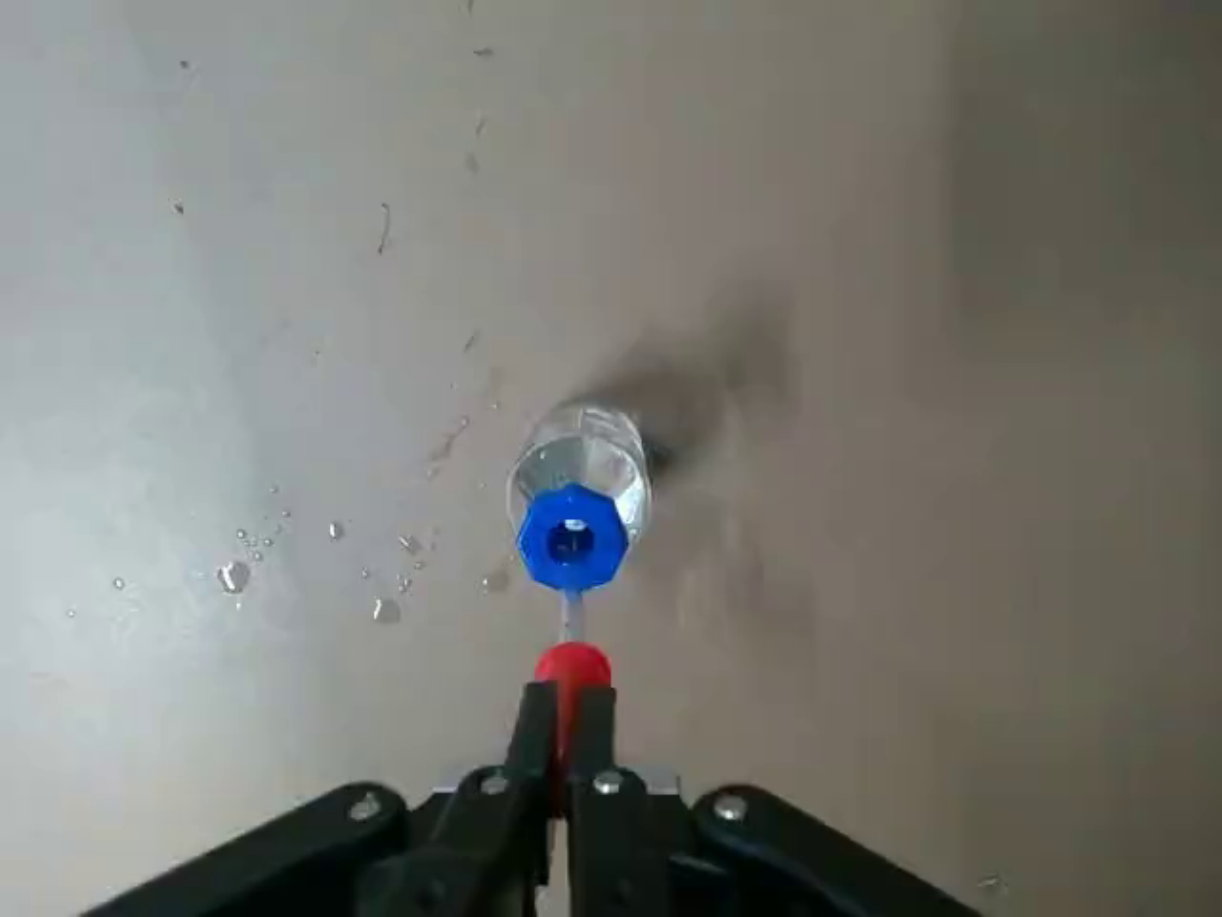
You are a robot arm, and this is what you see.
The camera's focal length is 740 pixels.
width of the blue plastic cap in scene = 0.03m
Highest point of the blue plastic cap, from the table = 0.11m
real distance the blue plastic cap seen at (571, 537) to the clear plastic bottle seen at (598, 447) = 0.05m
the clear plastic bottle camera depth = 0.28m
